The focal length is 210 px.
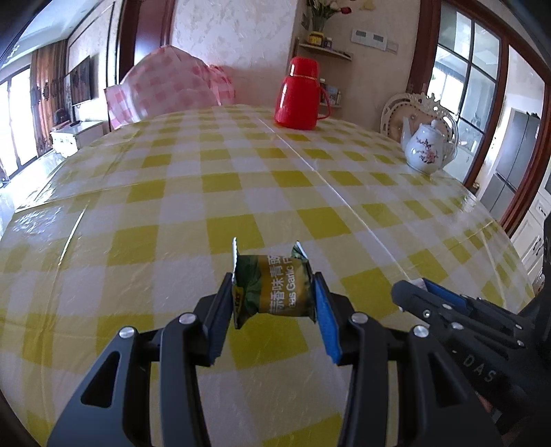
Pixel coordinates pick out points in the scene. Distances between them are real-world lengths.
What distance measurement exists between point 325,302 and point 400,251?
199 millimetres

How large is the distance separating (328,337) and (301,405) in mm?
78

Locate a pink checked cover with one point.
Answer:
(165, 86)

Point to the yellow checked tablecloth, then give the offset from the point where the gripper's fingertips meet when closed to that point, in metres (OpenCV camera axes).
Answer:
[240,178], offset (-0.051, -0.106, 0.182)

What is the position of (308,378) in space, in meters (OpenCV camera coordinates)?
(0.023, 0.107, 0.119)

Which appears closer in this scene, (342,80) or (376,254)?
(376,254)

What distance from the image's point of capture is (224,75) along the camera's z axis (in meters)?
1.05

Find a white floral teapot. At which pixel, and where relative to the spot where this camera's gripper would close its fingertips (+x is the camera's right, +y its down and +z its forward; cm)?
[425, 149], offset (42.0, -24.8, 32.1)

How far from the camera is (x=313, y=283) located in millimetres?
111

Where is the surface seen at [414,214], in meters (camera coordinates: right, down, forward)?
(0.241, -0.020, 0.311)

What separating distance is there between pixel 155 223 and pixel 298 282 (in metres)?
0.18

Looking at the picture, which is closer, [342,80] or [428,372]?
[428,372]

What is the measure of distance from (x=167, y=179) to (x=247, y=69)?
1.14 meters

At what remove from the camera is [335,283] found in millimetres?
189

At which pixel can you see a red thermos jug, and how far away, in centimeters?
(300,94), 52.9 centimeters

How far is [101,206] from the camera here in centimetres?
22.2

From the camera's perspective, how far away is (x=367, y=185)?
0.36 m

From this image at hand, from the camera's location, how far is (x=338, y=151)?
48.2 cm

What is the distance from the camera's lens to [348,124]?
0.79 metres

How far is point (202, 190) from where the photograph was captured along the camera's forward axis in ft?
0.91

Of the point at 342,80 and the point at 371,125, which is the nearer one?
the point at 342,80
